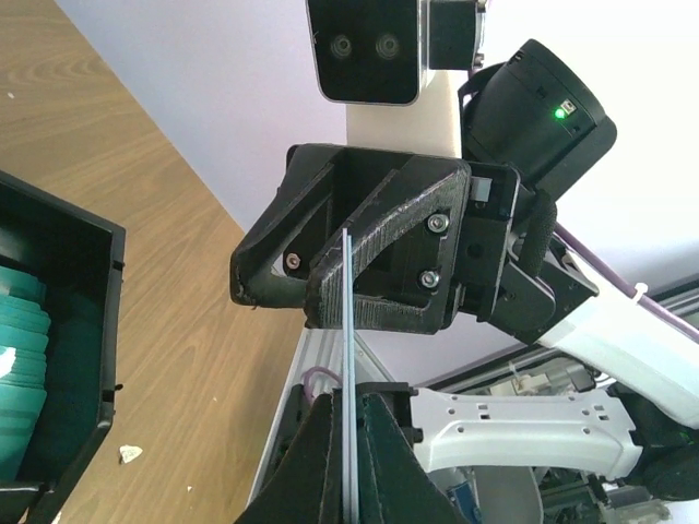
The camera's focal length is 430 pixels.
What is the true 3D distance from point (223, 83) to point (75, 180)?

I get 23.7 centimeters.

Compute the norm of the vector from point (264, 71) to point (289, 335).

approx 34.0 centimeters

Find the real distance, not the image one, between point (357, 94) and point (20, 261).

My estimate is 27.7 centimeters.

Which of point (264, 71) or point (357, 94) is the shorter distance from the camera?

Point (357, 94) is closer.

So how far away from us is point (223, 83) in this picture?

54.3 centimeters from the camera.

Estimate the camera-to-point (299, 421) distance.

49.1 centimeters from the camera.

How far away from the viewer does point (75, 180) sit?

I'd estimate 38.7 centimeters.

